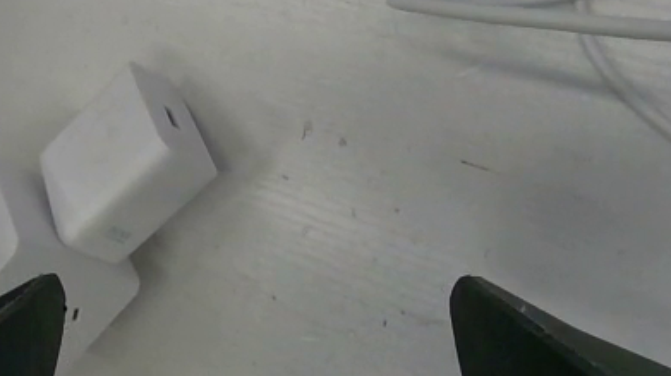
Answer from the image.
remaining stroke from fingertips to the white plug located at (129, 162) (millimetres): 80
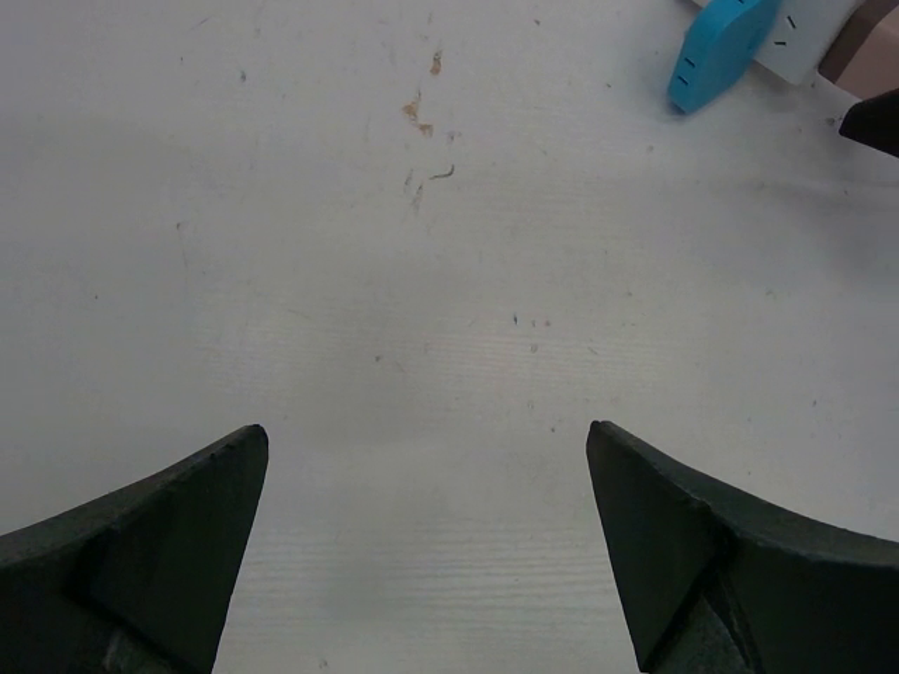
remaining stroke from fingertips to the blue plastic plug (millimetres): 217
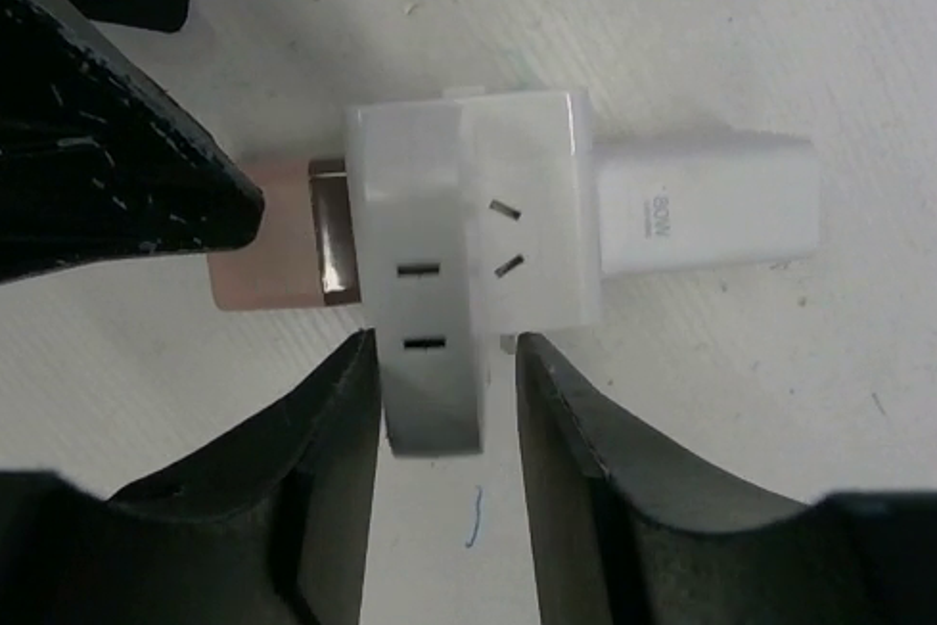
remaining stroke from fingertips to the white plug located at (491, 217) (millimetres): 37
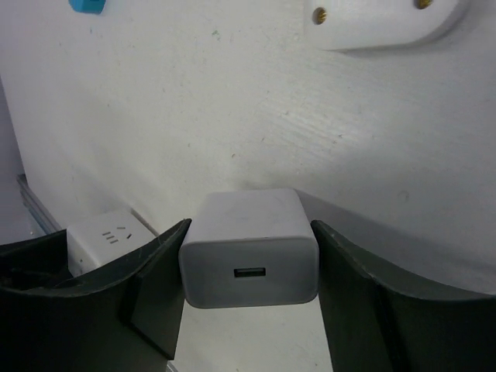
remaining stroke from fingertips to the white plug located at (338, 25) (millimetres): 37
